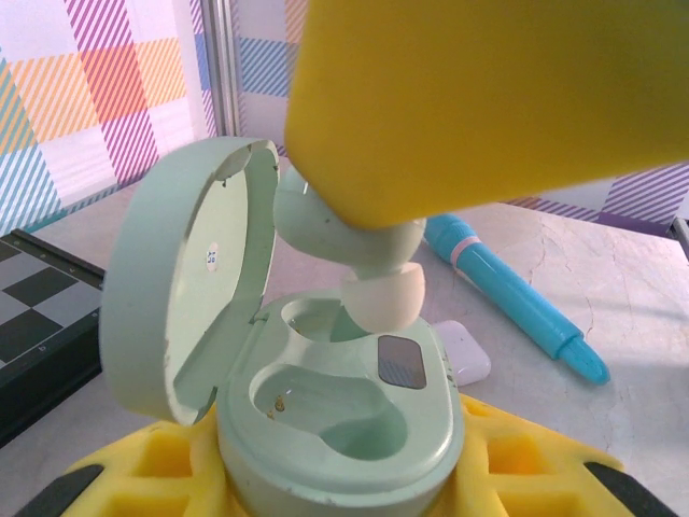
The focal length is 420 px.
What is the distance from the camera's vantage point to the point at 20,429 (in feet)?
0.908

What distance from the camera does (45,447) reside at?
271 mm

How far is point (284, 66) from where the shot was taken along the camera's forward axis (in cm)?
70.8

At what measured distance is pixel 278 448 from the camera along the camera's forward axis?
0.184 feet

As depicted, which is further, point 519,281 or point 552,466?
point 519,281

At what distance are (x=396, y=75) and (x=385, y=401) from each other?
0.052 meters

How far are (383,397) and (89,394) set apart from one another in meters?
0.310

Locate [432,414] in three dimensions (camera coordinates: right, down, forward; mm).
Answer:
(15, 24, 67)

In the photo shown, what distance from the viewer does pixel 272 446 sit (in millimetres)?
56

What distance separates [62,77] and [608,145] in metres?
0.625

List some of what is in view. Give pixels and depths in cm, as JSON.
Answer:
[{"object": "mint-green charging case", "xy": [345, 414], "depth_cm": 6.9}, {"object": "small white case", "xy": [462, 353], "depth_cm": 32.8}, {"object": "teal pen", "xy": [506, 296], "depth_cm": 38.6}]

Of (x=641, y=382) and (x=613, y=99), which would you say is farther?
(x=641, y=382)

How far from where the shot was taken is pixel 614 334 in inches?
15.04

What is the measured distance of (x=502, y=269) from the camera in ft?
1.316

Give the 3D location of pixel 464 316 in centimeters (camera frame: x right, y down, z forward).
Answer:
(11.8, 5.2, 39.4)

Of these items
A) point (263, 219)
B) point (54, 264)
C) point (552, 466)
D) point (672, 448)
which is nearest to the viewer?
point (552, 466)

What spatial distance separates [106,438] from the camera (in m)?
0.277

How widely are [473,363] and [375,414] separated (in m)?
0.277
